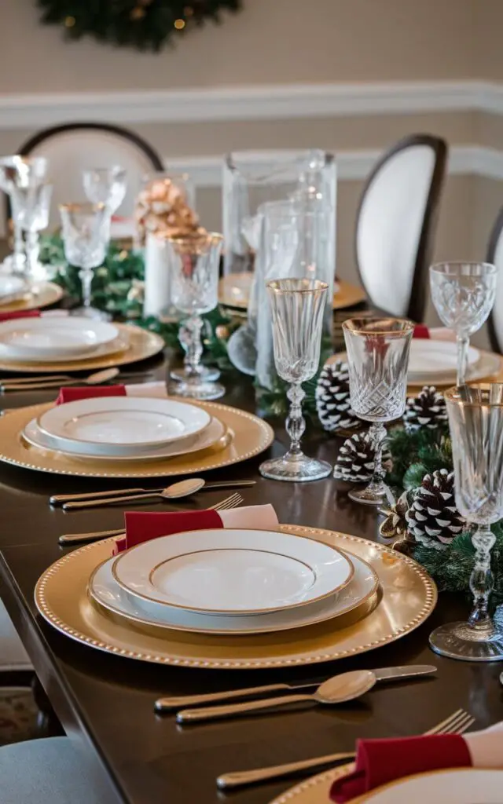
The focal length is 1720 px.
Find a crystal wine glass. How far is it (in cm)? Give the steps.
Pixel: (297, 367)
Edges: (294, 479), (297, 279)
Size in pixels = √((297 − 294)² + (479 − 279)²) = 200 px
Real size ≈ 20.9 cm
Depth = focal length × real size ÷ size in pixels = 1720 × 20.9 ÷ 200 = 179.7 cm
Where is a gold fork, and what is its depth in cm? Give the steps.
Pixel: (315, 762)
Edges: (216, 783), (472, 718)
Size in pixels = √((472 − 216)² + (783 − 718)²) = 264 px
Real size ≈ 18.8 cm
Depth = focal length × real size ÷ size in pixels = 1720 × 18.8 ÷ 264 = 122.5 cm
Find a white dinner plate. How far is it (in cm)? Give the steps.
Pixel: (231, 623)
Edges: (98, 604), (376, 590)
Size in pixels = √((376 − 98)² + (604 − 590)²) = 278 px
Real size ≈ 22.5 cm
Depth = focal length × real size ÷ size in pixels = 1720 × 22.5 ÷ 278 = 139.2 cm
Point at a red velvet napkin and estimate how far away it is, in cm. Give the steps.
Pixel: (399, 761)
Edges: (332, 785), (465, 742)
Size in pixels = √((465 − 332)² + (785 − 742)²) = 140 px
Real size ≈ 9.7 cm
Depth = focal length × real size ÷ size in pixels = 1720 × 9.7 ÷ 140 = 119.2 cm
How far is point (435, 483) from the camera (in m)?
1.53
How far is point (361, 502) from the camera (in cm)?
172.7
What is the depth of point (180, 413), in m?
1.98
